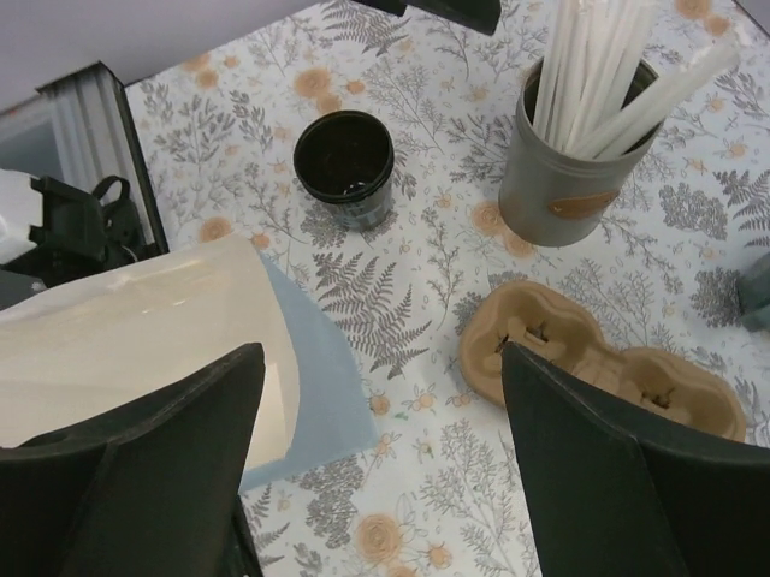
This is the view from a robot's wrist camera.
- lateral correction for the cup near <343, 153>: left
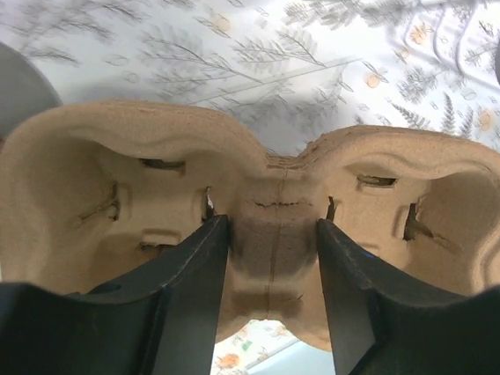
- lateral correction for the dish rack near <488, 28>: right
